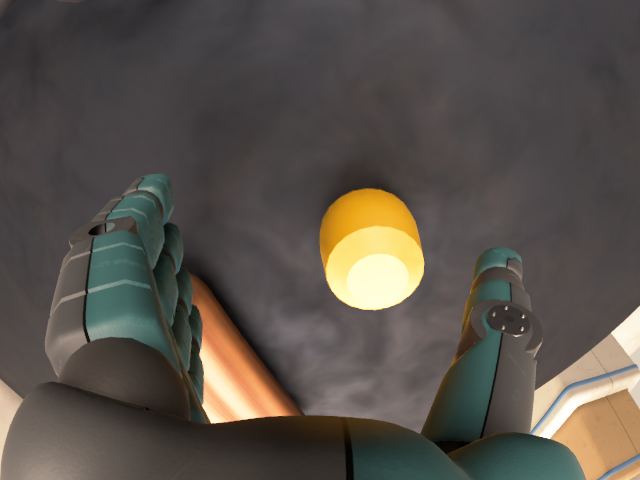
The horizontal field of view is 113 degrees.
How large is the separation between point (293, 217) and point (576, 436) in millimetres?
699

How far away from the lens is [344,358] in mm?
300

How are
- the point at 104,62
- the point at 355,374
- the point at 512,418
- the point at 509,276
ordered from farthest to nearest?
the point at 355,374, the point at 104,62, the point at 509,276, the point at 512,418

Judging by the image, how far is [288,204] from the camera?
228 mm

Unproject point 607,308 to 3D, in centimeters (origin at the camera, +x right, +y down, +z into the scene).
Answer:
(34.0, 8.1, 27.2)

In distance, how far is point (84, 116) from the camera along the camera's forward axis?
0.640ft

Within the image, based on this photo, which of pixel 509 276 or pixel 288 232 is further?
pixel 288 232

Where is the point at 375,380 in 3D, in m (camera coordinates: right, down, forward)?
(0.058, 0.147, 0.316)

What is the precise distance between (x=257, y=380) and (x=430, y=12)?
0.32 m

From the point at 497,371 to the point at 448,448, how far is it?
0.101 feet

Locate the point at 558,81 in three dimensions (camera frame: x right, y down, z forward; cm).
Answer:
(17.5, -11.6, 17.3)

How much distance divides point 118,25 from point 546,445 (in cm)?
29.0

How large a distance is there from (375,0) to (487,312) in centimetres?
18.5

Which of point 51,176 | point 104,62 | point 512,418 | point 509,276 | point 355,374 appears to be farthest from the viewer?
point 355,374

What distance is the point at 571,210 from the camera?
22.0cm

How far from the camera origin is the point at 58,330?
4.6 cm

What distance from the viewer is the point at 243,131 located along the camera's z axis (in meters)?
0.20

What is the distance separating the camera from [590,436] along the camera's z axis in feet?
1.26

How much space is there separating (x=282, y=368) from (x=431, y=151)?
9.62 inches

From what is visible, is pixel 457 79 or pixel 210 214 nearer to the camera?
pixel 457 79

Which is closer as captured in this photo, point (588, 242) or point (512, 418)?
point (512, 418)

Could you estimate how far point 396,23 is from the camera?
0.550 ft

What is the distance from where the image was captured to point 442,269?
250 millimetres
